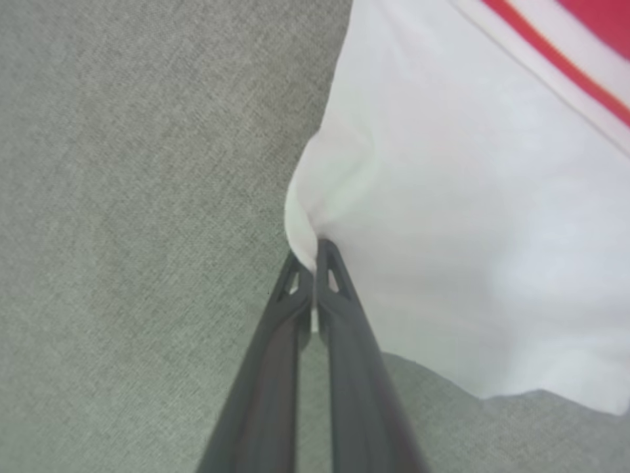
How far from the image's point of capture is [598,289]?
3.78 inches

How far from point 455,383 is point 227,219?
0.337ft

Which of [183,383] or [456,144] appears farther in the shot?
[183,383]

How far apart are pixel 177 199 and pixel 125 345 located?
7.2cm

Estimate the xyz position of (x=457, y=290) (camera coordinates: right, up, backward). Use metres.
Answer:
(0.048, -0.018, -0.106)

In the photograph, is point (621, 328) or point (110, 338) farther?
point (110, 338)

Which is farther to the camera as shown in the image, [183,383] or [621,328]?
[183,383]

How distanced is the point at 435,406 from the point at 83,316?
152 millimetres

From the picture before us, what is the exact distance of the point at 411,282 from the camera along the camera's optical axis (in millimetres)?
108

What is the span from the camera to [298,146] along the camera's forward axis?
0.356ft

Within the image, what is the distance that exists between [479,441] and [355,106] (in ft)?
0.424

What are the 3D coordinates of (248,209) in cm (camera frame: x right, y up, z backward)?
(-2.4, 1.0, -11.7)

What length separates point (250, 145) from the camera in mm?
113

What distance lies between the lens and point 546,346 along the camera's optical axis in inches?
4.12

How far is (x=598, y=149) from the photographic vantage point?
0.294 ft

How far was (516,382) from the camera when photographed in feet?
0.360

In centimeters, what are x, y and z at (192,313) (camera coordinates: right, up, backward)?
(-4.9, -3.1, -13.2)

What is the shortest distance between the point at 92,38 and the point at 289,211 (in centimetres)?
10.1

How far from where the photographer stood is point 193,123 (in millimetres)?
116

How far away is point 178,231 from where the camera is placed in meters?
0.126

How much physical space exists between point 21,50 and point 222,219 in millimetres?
105
